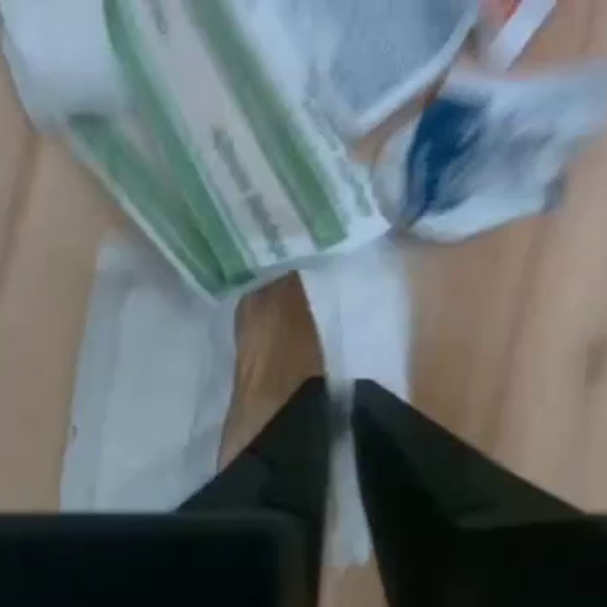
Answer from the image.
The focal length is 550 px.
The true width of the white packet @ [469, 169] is 0.04 m.
